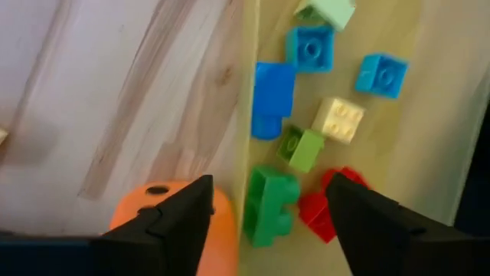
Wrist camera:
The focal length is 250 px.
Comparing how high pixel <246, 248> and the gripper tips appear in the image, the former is lower.
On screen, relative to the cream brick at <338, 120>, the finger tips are lower.
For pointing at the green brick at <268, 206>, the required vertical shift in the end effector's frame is down.
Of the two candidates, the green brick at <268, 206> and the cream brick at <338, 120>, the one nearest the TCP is the green brick.
